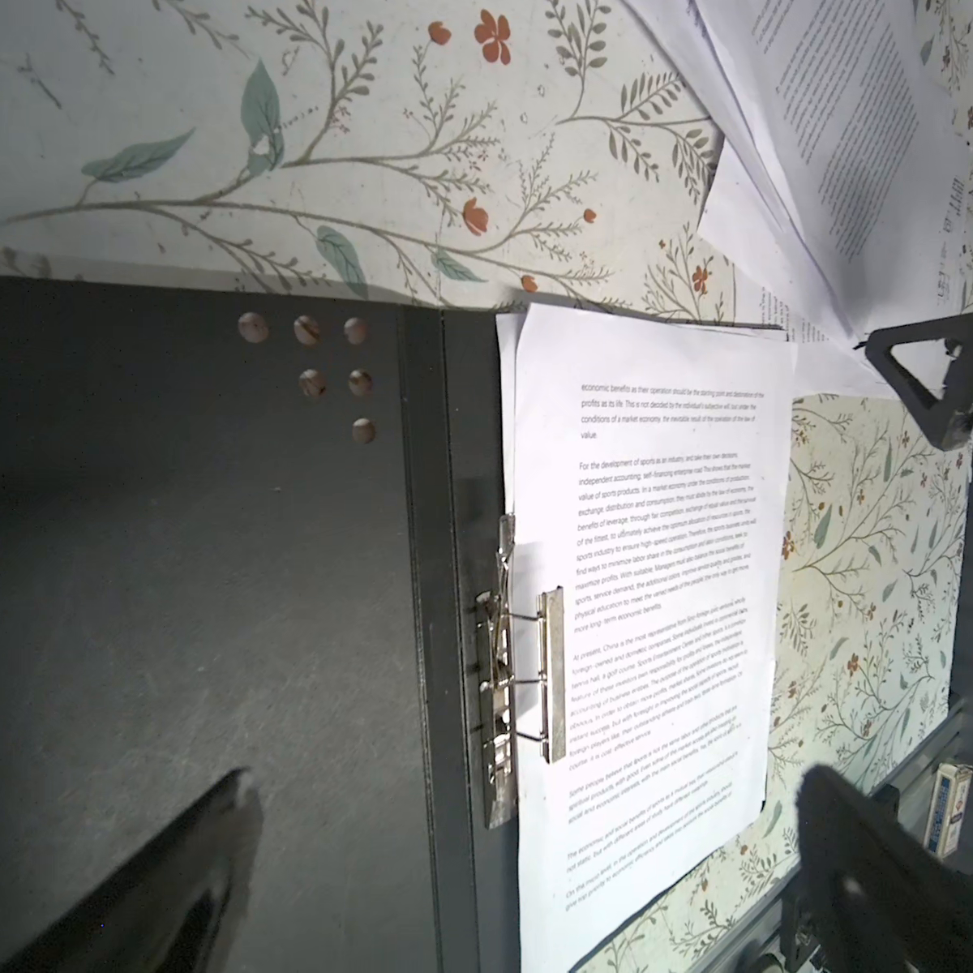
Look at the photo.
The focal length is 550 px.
Question: To put a marker next to the metal clip seen at 555,675 on the side farthest from the folder seen at 86,548, should it go on the left or right of the metal clip seen at 555,675 in the photo?
(A) left
(B) right
Answer: (B)

Question: Suppose a person claims the metal clip seen at 555,675 is closer to the lens than the folder seen at 86,548. Is that person right or wrong?
(A) right
(B) wrong
Answer: (B)

Question: Which way would a fan aimed from the metal clip seen at 555,675 at the folder seen at 86,548 push the air, right or left as seen by the camera?
(A) right
(B) left
Answer: (B)

Question: Would a depth camera at this viewpoint give the metal clip seen at 555,675 a lesser depth reading than the folder seen at 86,548?
(A) no
(B) yes
Answer: (A)

